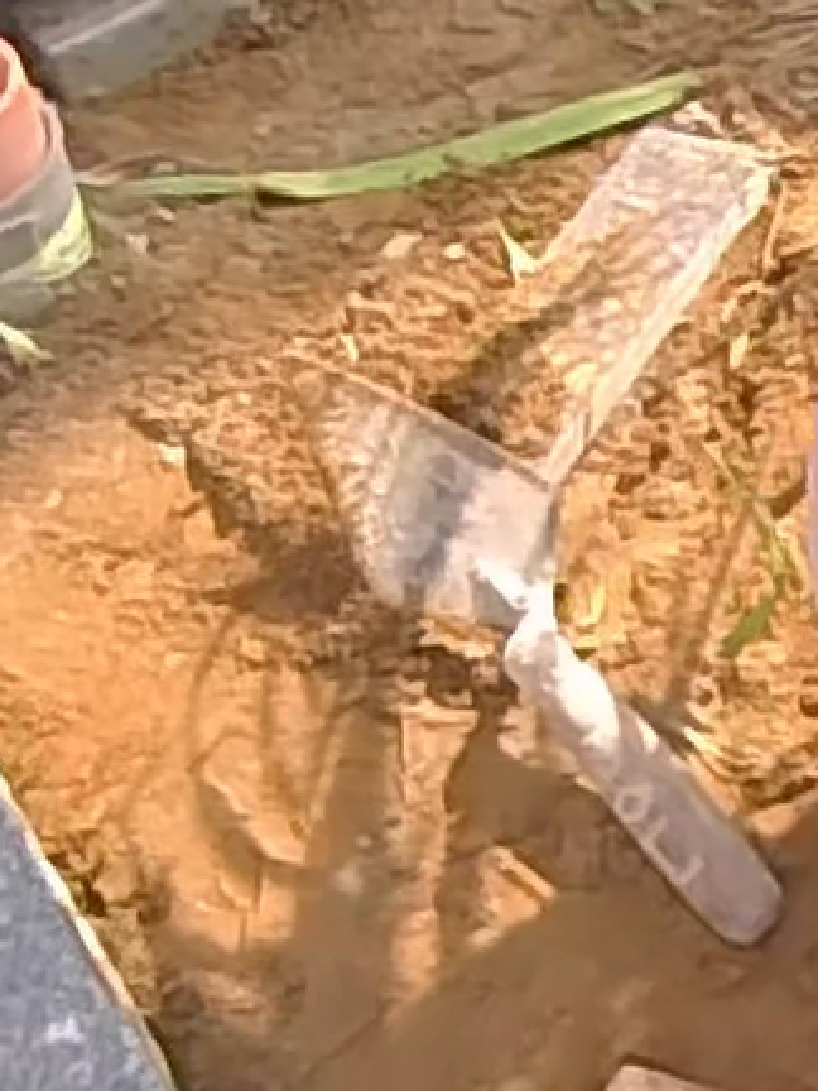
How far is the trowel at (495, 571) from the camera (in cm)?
66.0
